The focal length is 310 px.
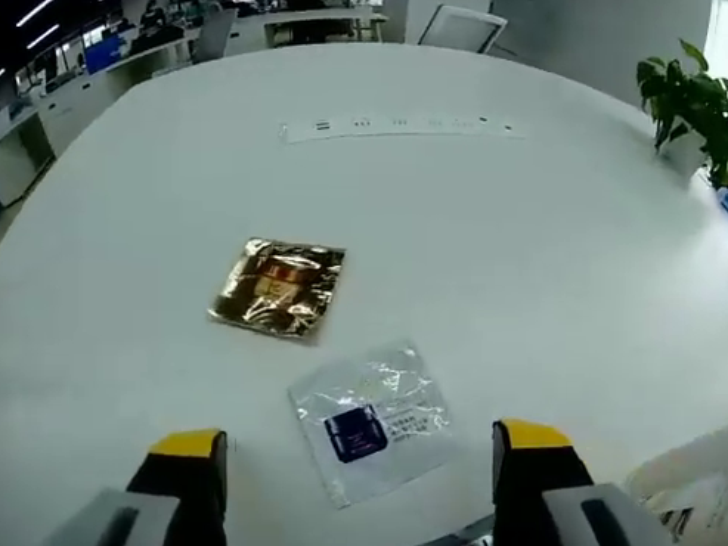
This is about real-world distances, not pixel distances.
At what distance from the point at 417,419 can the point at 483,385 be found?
0.039 metres

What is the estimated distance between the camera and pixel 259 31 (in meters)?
1.463

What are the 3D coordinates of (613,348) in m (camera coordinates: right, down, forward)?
(0.165, 0.048, 0.152)

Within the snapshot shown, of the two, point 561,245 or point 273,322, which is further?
point 561,245

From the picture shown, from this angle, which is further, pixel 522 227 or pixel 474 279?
pixel 522 227

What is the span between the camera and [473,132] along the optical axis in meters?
0.315

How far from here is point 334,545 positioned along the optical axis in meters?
0.092

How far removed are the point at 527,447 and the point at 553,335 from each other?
0.333 ft

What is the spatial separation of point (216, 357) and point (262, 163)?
181 millimetres

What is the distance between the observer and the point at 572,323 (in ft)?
0.537

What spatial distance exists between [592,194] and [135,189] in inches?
18.59

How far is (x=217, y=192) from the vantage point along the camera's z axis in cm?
22.9

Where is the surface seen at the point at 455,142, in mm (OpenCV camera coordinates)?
(95, -136, 294)

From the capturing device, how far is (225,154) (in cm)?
26.9

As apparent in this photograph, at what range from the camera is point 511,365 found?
0.147 metres

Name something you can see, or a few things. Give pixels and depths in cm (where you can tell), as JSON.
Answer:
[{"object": "gold sachet", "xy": [279, 287], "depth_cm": 17.2}, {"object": "clear sachet", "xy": [372, 424]}, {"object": "white worktop", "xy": [545, 270], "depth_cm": 19.0}]

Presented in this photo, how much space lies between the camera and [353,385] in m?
0.140

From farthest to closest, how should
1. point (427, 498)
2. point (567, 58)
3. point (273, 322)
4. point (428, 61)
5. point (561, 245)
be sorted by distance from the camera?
point (567, 58) > point (428, 61) > point (561, 245) > point (273, 322) > point (427, 498)
